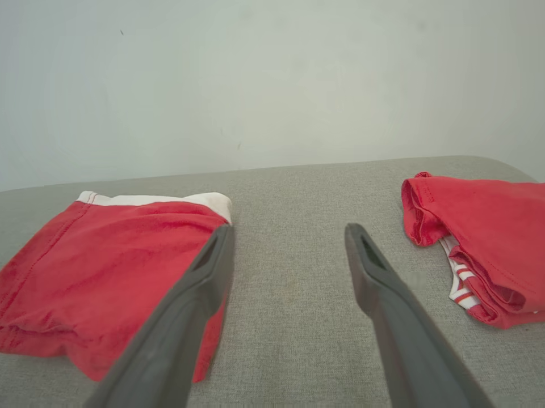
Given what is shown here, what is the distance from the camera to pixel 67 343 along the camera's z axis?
18.7 cm

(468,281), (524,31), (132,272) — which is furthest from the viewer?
(524,31)

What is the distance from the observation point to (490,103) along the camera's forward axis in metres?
0.553

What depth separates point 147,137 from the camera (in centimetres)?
67.5

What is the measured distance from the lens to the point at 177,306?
2.93 inches

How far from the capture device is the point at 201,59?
1.931 feet

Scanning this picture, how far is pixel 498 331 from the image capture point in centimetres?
17.5

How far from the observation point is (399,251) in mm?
252

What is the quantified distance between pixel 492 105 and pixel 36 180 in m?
1.093

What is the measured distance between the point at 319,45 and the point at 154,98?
361 mm

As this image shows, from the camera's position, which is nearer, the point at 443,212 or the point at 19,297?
the point at 19,297

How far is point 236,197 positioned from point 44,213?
0.913 ft

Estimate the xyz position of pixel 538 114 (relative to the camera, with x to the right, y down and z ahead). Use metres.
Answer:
(0.573, -0.196, 0.550)

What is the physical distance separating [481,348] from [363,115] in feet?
1.711

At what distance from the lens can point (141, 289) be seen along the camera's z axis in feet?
0.693

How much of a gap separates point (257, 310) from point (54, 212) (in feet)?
1.192

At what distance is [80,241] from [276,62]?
48.5 centimetres

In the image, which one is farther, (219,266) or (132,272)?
(132,272)

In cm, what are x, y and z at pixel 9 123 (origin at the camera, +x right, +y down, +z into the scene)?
(-60.8, -18.7, 69.2)

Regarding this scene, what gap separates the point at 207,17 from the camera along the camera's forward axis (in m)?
0.555

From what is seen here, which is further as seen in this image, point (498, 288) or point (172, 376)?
point (498, 288)

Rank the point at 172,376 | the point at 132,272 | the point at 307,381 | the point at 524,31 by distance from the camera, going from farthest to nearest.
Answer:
the point at 524,31 → the point at 132,272 → the point at 307,381 → the point at 172,376

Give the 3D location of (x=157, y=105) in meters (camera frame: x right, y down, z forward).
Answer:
(-0.246, -0.211, 0.640)
